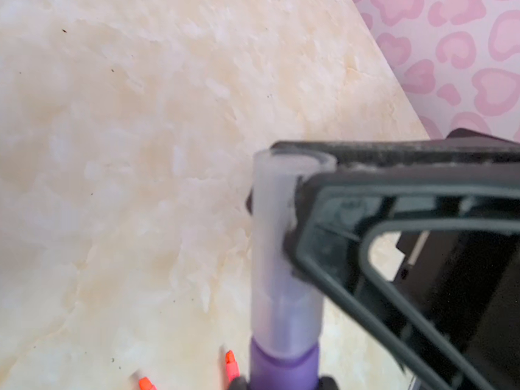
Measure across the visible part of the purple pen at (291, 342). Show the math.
Actual span: about 1.3 cm
Opposite edges: (252, 340), (317, 344)
Apparent span = sqrt((317 - 252)^2 + (344 - 340)^2) = 65 px
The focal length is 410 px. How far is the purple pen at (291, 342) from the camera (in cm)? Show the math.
Distance from the camera = focal length * actual span / apparent span = 410 * 1.3 / 65 = 8.2 cm
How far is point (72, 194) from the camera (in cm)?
25.2
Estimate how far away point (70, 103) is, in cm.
27.3
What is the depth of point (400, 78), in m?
0.708
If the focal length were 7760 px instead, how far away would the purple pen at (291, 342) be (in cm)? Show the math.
Distance from the camera = focal length * actual span / apparent span = 7760 * 1.3 / 65 = 155.2 cm
